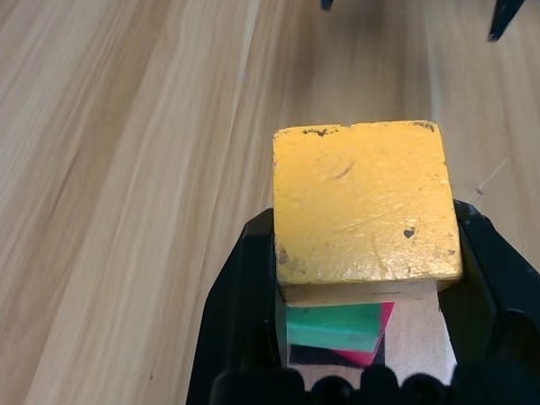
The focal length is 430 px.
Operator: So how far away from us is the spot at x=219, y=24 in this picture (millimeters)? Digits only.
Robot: 358
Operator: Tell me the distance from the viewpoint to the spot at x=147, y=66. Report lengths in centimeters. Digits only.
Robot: 34.5
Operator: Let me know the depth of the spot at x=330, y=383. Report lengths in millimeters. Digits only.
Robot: 63
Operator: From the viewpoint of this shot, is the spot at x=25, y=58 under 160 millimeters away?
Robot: no
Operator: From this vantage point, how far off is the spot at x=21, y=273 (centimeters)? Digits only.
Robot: 27.3
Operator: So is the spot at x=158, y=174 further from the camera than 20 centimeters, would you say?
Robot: yes
